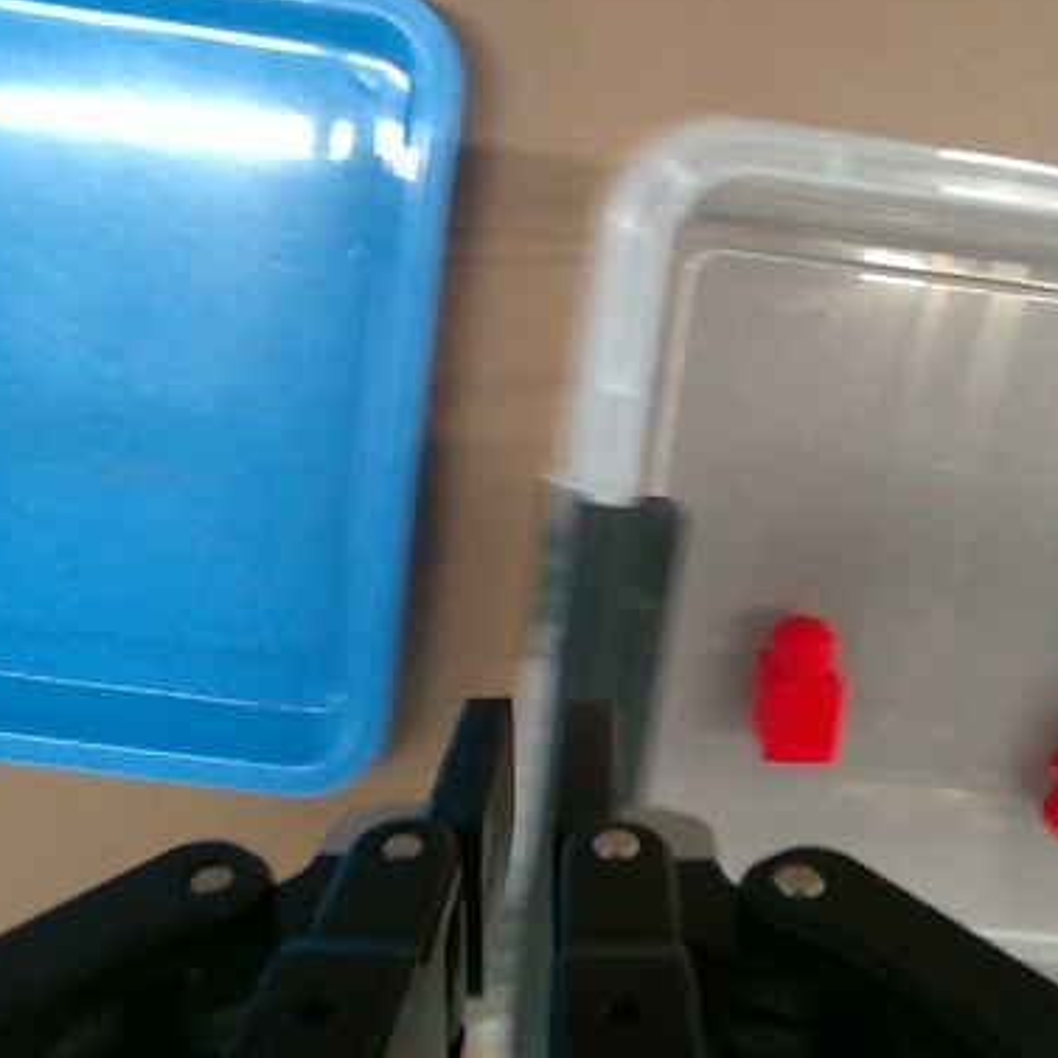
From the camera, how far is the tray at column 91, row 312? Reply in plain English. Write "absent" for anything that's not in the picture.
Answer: Depth: 17.4 inches.
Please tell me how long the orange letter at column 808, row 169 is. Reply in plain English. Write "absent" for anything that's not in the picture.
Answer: absent
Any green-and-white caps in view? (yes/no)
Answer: no
